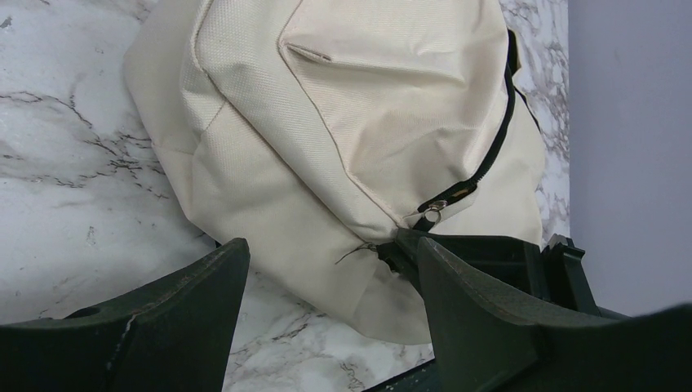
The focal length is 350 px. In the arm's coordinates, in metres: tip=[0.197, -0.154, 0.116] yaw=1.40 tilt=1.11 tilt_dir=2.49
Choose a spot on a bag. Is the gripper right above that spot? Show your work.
Bag: at (337, 120)
Where the gripper would land: (262, 238)
Offset right in the image ~ 0.029 m
Offset up in the image ~ 0.064 m
Image right, in the arm's axes = (cos(yaw), sin(yaw)) = (cos(1.40), sin(1.40)) = (0.170, 0.985)
Image up, in the arm's axes = (-sin(yaw), cos(yaw)) = (-0.985, 0.170)
Move = offset right * image right + offset up * image up = 0.029 * (0.170, 0.985) + 0.064 * (-0.985, 0.170) = (-0.058, 0.039) m
Goal = tip + move = (0.197, -0.154) + (-0.058, 0.039) = (0.139, -0.115) m
Length of the move = sqrt((-0.058)**2 + 0.039**2) = 0.070 m
Lined up (within 0.02 m)? 0.070 >= 0.02, so no
